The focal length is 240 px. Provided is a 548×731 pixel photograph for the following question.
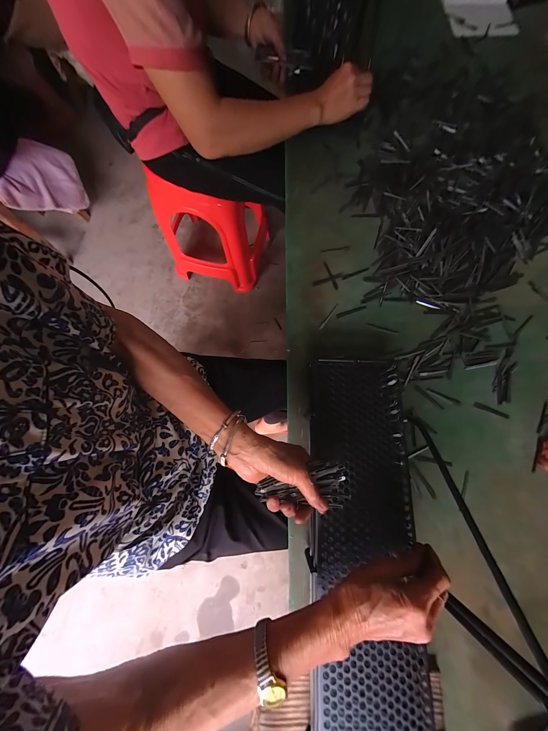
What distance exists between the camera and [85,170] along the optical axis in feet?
4.384

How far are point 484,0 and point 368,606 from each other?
1253 millimetres

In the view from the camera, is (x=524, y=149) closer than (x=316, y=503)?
No

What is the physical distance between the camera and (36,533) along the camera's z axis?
170 mm

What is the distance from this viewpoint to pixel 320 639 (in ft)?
0.852

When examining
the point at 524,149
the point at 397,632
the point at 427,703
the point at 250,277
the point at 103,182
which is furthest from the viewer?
the point at 103,182

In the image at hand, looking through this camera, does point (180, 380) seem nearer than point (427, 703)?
Yes

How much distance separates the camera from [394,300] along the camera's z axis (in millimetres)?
505

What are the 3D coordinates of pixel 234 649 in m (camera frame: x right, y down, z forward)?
(-0.044, 0.320, 0.276)

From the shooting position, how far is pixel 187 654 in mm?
279

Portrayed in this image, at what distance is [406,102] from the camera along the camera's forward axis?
24.96 inches

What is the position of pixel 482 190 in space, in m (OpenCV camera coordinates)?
(0.452, -0.379, 0.530)

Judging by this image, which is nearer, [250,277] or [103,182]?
[250,277]

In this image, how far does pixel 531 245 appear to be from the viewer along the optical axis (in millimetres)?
528

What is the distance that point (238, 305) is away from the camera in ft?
3.767

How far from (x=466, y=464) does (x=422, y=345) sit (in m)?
0.228

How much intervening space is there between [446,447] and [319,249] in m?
0.460

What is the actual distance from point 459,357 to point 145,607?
1269mm

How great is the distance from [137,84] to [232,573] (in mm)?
1418

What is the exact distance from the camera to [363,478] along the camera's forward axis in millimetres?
451

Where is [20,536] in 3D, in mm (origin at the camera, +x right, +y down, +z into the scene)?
(-168, 113, 162)

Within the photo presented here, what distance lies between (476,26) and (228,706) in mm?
1426

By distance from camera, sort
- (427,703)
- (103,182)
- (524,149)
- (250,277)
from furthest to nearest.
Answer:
1. (103,182)
2. (250,277)
3. (524,149)
4. (427,703)
